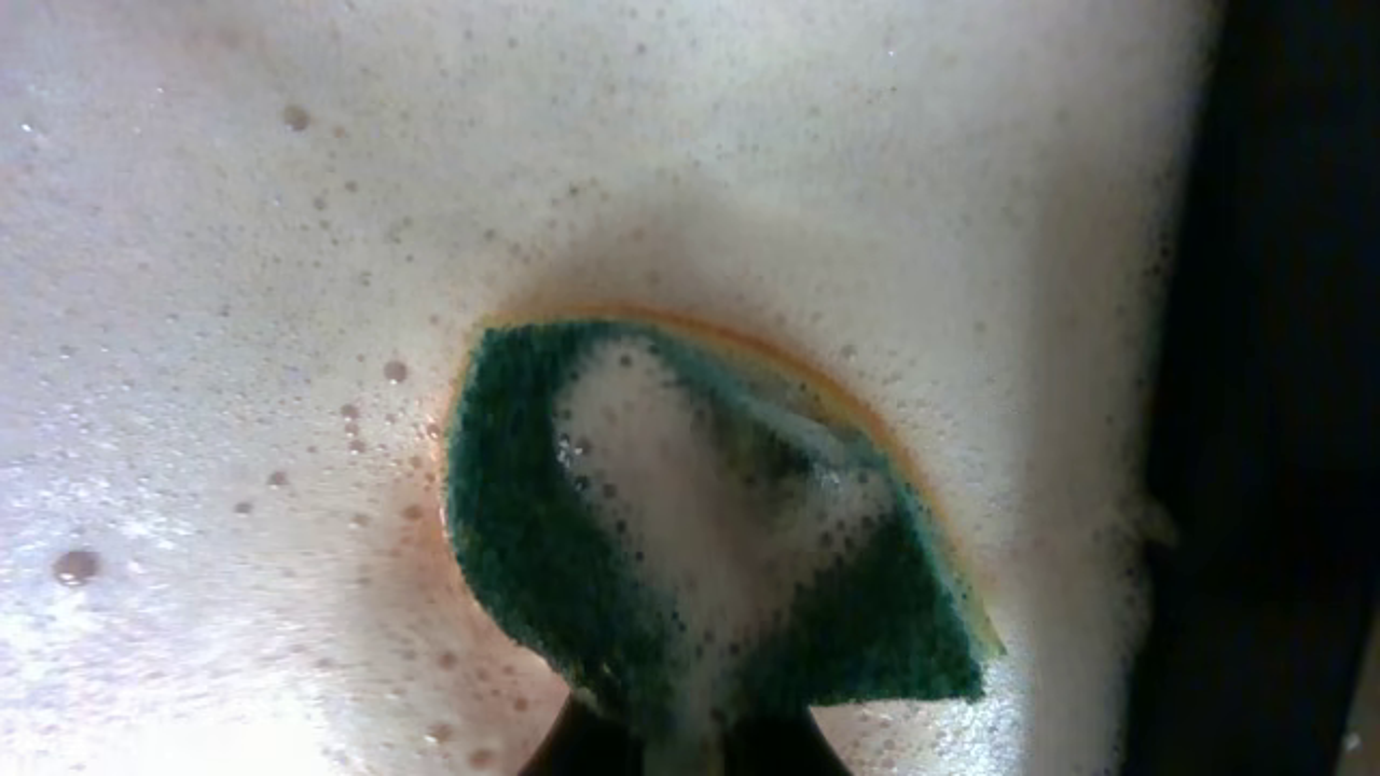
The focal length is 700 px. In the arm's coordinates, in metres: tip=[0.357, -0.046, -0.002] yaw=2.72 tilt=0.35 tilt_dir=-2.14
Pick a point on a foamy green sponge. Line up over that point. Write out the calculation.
Foamy green sponge: at (540, 518)
Spot straight below the gripper: (684, 637)
Offset right in the picture ≈ -0.018 m
Offset up in the picture ≈ 0.020 m
Picture right, in the arm's axes = (cos(yaw), sin(yaw)) = (cos(2.72), sin(2.72)) = (-0.912, 0.409)
Picture up, in the arm's axes = (-sin(yaw), cos(yaw)) = (-0.409, -0.912)
Move = offset right × picture right + offset up × picture up = -0.018 × (-0.912, 0.409) + 0.020 × (-0.409, -0.912) = (0.008, -0.026) m
Target = tip + move = (0.357, -0.046) + (0.008, -0.026) = (0.365, -0.072) m
Length of the move = √(0.008² + (-0.026)²) = 0.027 m
Lined up before moving (within 0.02 m)? 0.027 ≥ 0.02, so no
